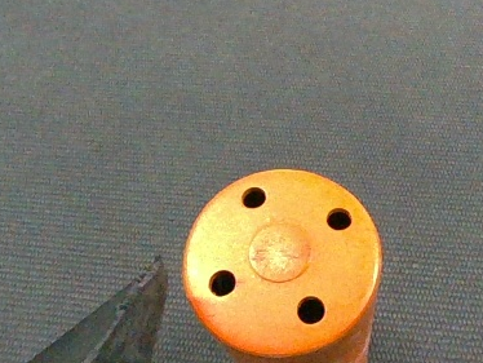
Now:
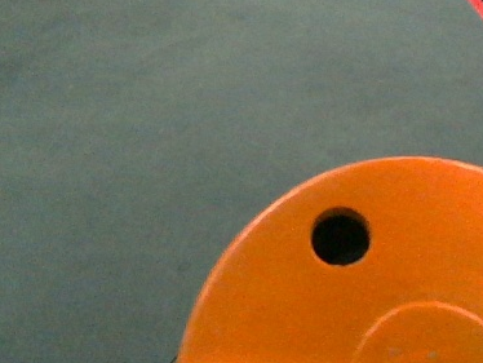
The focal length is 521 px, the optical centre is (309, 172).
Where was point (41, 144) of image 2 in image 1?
[34, 15]
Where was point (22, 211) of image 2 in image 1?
out of view
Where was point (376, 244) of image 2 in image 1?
moved
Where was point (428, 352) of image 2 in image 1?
moved
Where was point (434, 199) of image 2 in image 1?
moved
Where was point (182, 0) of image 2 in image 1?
out of view
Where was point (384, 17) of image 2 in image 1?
out of view
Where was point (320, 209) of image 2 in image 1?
moved
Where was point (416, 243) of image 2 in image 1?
moved
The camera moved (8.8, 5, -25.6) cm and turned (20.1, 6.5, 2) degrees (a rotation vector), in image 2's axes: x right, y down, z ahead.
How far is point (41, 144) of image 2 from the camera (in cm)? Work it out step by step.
Match in image 1: (34, 15)
Lens distortion: small
With the camera's turn undone = (34, 15) rotated by (-20.1, -6.5, -2) degrees = (-36, 209)
Disparity in x = -36 - 41 = -77 px
Pixels from centre = -36 - 309 = -345 px
Depth = (focal length · move right - pixels from centre · move ahead) / disparity = (521 · 8.8 - (-345) · (-25.6)) / (-77) = (4584.8 - 8832) / (-77) = -4247.2 / (-77) = 55.2 cm
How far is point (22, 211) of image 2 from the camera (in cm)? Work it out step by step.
Match in image 1: out of view, so can't triangulate
Depth ≈ 45.4 cm
